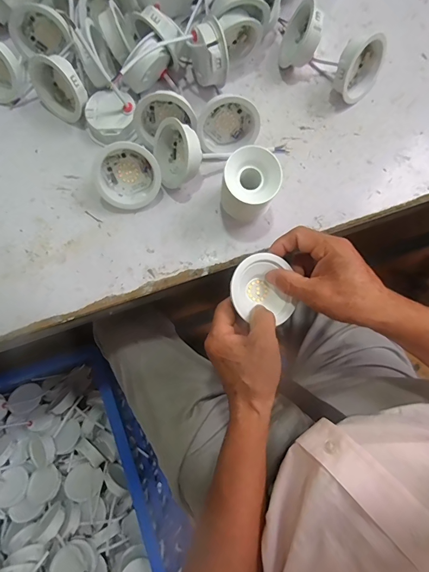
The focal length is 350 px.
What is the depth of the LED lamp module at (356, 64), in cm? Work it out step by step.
Edges: (374, 33), (350, 104)
True size ≈ 8.9 cm
Size in the image = √((374 − 350)² + (104 − 33)²) = 75 px
Distance = focal length × true size / size in the image = 350 × 8.9 / 75 = 41.5 cm
